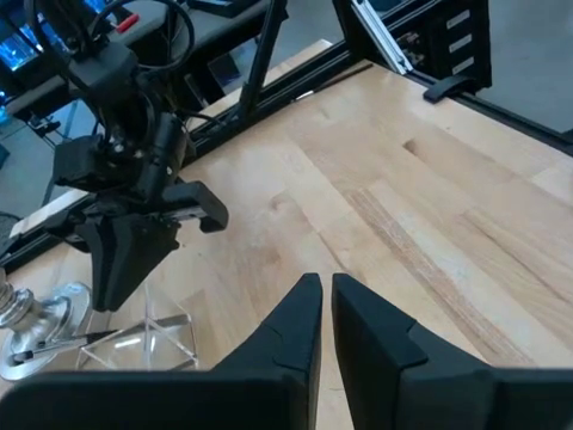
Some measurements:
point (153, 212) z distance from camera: 33.9 cm
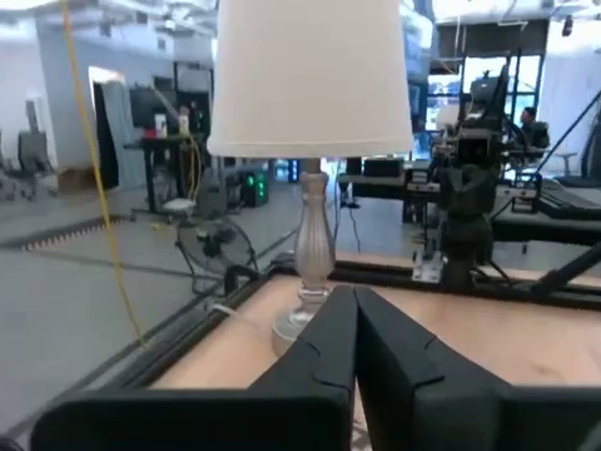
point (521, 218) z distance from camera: 107.0 cm
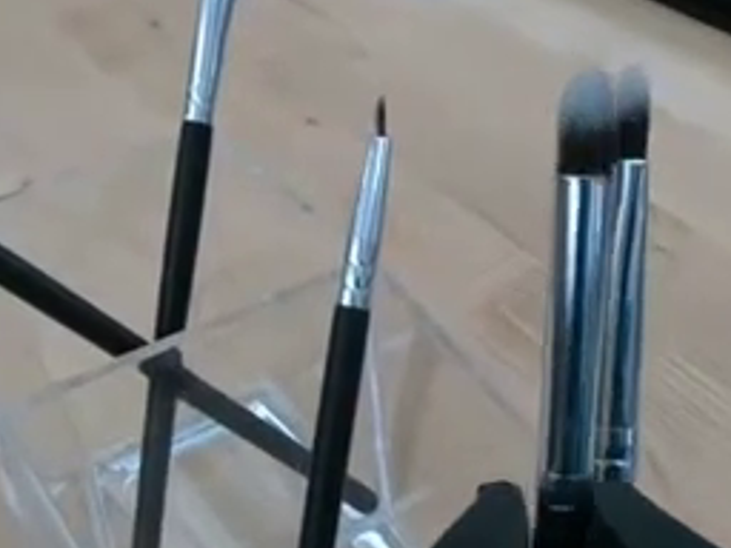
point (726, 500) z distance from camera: 21.1 cm
